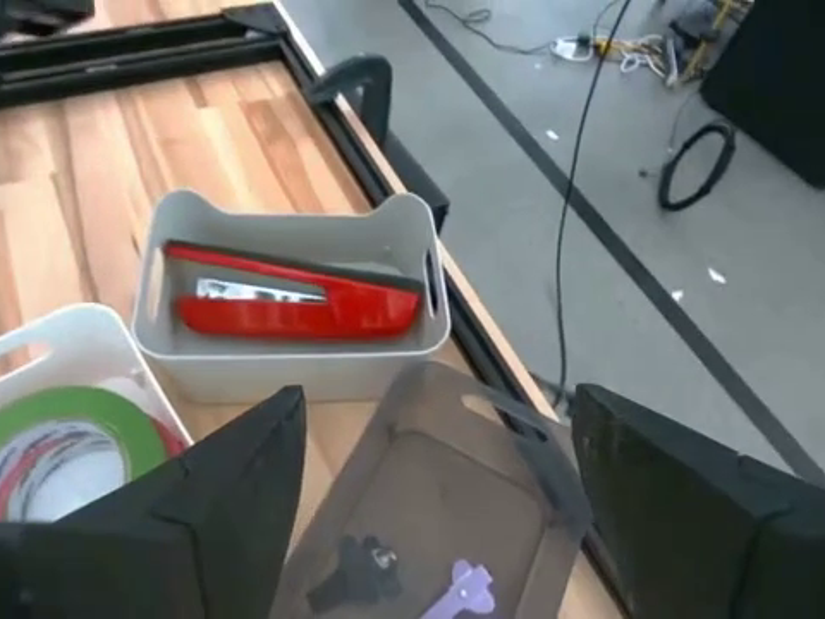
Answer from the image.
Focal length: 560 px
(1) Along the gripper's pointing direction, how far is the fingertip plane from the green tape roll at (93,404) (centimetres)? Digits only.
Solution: 19.1
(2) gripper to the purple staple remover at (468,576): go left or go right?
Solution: right
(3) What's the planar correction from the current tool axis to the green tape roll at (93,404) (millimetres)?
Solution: 188 left, 111 down
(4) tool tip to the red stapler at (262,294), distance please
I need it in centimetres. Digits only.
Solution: 30.7
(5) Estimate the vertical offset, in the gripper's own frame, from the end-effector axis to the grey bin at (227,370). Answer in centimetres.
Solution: 9.7 down
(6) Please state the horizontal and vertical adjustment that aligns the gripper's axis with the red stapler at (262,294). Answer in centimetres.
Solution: 10.4 left, 7.2 down
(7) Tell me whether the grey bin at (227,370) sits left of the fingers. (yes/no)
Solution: yes
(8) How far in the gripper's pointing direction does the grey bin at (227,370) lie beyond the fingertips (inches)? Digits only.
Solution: 8.2
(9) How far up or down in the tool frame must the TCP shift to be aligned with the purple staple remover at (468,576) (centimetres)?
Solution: 19.5 down
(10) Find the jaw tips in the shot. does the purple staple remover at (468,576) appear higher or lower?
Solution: lower
